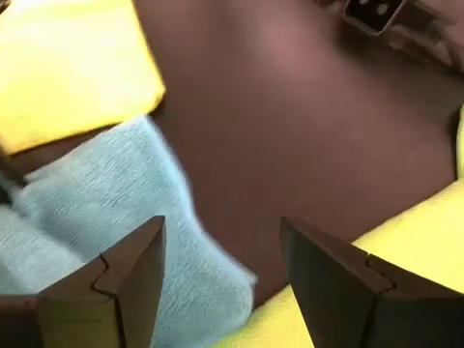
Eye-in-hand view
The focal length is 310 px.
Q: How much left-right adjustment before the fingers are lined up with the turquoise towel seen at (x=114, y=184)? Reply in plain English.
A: The lateral offset of the turquoise towel seen at (x=114, y=184) from the gripper fingertips is 0.064 m left.
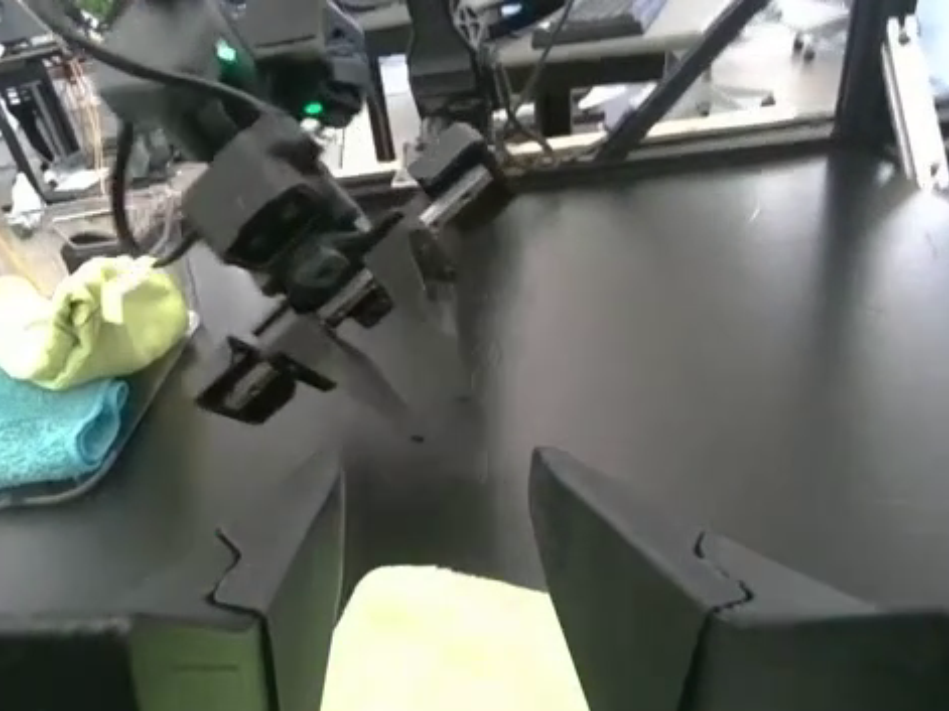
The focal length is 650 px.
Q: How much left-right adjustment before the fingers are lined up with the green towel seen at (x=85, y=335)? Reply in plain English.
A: The lateral offset of the green towel seen at (x=85, y=335) from the gripper fingertips is 0.193 m left.
